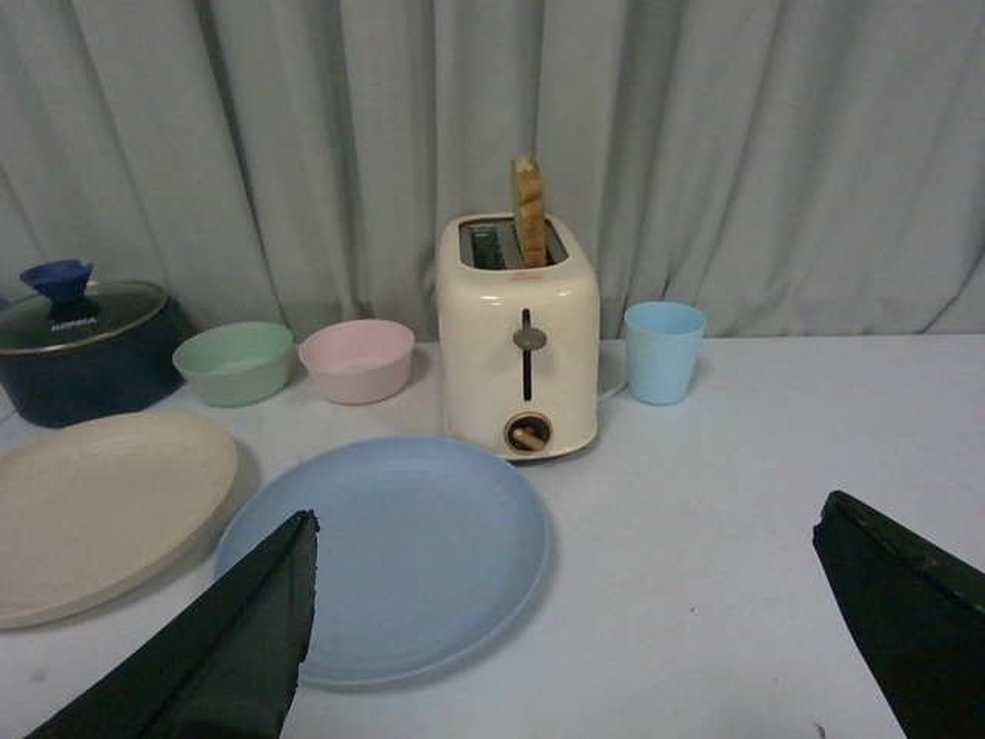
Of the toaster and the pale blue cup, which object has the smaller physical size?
pale blue cup
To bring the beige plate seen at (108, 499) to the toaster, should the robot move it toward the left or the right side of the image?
right
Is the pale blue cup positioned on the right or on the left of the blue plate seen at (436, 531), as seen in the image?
right
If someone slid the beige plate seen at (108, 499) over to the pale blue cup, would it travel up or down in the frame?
up
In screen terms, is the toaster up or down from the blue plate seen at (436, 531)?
up
